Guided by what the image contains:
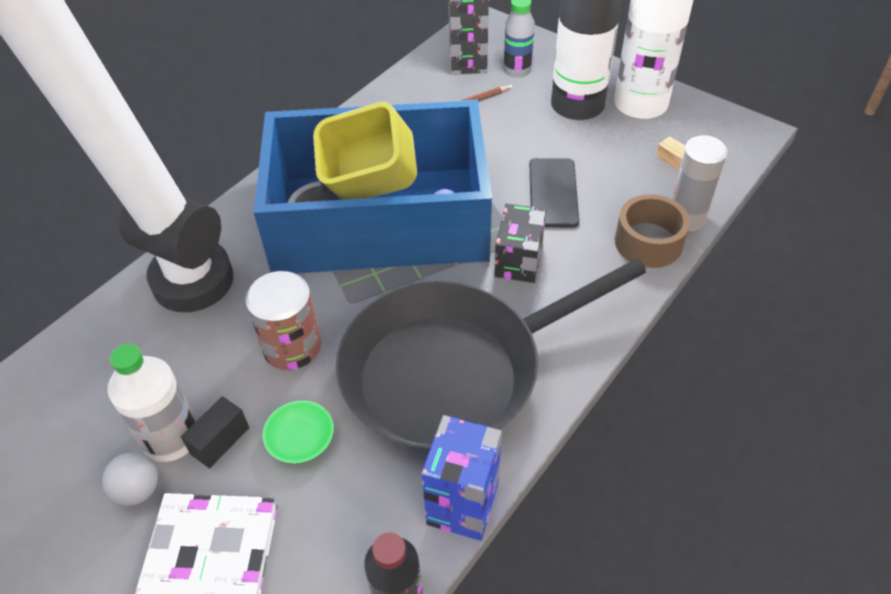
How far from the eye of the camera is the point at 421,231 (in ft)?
3.51

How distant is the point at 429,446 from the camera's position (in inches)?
35.20

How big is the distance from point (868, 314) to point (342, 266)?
131.7cm

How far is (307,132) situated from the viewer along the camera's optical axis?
1.17 metres

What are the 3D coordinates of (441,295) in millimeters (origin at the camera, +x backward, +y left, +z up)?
(-1048, 5, 2)

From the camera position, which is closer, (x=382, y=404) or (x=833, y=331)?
(x=382, y=404)

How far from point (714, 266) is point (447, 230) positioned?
3.533 ft

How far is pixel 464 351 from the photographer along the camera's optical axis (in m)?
1.02

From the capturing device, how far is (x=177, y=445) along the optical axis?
925mm

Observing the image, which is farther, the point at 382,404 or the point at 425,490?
the point at 382,404

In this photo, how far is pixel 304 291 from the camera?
3.125 ft

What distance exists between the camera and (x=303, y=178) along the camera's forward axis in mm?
1232

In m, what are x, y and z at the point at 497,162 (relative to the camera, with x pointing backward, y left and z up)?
(-1.250, -0.080, 0.205)

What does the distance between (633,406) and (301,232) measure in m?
0.92

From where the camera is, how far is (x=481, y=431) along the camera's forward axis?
81.8cm

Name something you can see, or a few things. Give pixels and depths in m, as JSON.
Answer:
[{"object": "bin", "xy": [365, 149], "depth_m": 1.095}, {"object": "bowl", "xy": [298, 432], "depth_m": 0.956}]

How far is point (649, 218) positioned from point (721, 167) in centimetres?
12.9

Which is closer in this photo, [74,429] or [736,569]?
[74,429]
